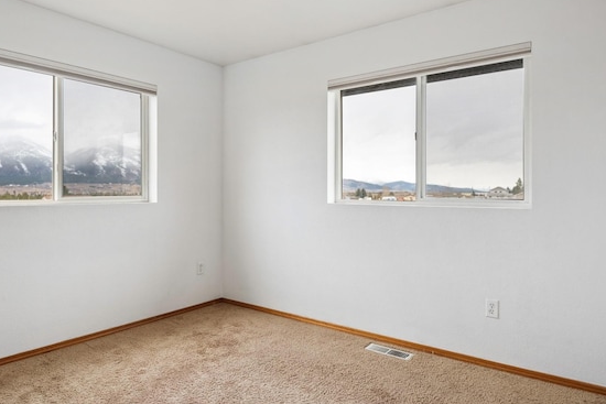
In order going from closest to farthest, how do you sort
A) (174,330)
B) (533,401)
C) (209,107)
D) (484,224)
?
(533,401) → (484,224) → (174,330) → (209,107)

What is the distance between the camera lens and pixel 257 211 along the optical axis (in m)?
4.05

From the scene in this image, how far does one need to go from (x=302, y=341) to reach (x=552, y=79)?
8.24ft

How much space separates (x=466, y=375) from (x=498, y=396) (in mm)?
269

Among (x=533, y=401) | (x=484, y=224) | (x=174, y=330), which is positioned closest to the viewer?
(x=533, y=401)

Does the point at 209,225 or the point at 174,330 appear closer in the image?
the point at 174,330

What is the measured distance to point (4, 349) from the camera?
2718 millimetres

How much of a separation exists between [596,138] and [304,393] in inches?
90.2

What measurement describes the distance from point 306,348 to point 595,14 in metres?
2.87

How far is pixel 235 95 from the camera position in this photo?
421cm

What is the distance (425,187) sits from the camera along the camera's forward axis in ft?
10.5

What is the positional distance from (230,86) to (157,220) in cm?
160

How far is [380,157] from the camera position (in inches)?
135

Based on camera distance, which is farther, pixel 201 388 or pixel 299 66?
pixel 299 66

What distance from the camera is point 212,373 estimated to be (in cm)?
264

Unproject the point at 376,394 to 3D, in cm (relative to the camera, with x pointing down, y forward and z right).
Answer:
(112, 241, 42)

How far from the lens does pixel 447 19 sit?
2.94m

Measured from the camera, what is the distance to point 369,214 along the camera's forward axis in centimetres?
334

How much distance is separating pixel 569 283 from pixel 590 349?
39 centimetres

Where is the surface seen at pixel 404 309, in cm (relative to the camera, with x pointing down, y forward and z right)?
(82, 317, 78)

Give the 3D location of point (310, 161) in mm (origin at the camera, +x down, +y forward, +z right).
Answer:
(-370, 3686, 62)

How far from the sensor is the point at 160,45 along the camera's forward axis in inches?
144

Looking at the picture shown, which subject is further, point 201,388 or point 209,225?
point 209,225
